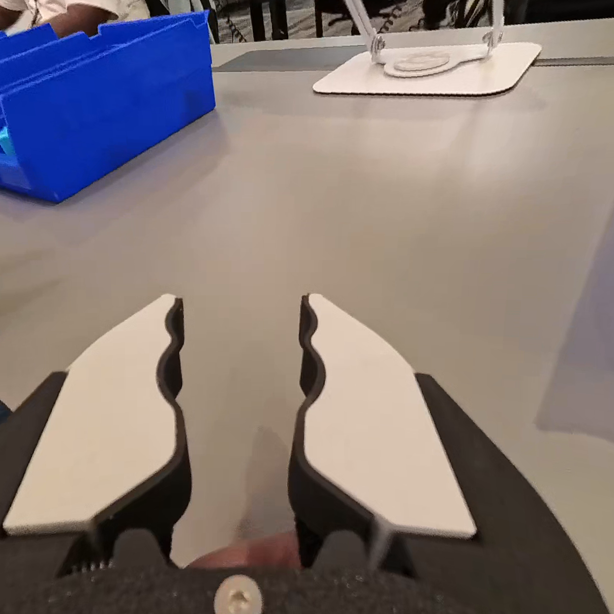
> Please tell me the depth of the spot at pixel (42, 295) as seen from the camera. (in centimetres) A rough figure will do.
26cm.
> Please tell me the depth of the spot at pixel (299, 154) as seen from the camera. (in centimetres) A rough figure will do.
40cm.
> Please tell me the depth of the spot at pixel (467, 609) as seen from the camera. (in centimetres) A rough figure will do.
5cm.
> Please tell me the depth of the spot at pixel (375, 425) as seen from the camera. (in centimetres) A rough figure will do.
8cm.
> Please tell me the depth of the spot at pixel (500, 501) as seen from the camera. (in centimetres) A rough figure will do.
7cm.
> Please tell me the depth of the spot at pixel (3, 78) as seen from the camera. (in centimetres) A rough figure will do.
46cm.
